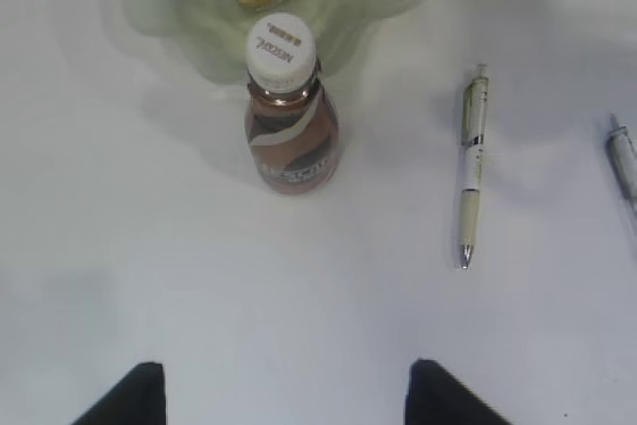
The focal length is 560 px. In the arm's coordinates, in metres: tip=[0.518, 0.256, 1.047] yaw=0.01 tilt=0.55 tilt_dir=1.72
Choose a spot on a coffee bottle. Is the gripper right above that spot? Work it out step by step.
Coffee bottle: pixel (287, 114)
Spot straight below the gripper: (312, 368)
Error right in the picture ~ -0.010 m
Error up in the picture ~ 0.130 m
Picture right, in the arm's axes = (cos(yaw), sin(yaw)) = (cos(0.01), sin(0.01)) = (1.000, 0.010)
Picture up, in the arm's axes = (-sin(yaw), cos(yaw)) = (-0.010, 1.000)
Move = error right * picture right + error up * picture up = -0.010 * (1.000, 0.010) + 0.130 * (-0.010, 1.000) = (-0.011, 0.130) m
New position = tip + move = (0.518, 0.256) + (-0.011, 0.130) = (0.507, 0.386) m
Distance to move = sqrt((-0.011)**2 + 0.130**2) = 0.130 m
Lined up (within 0.02 m)? 0.130 >= 0.02, so no
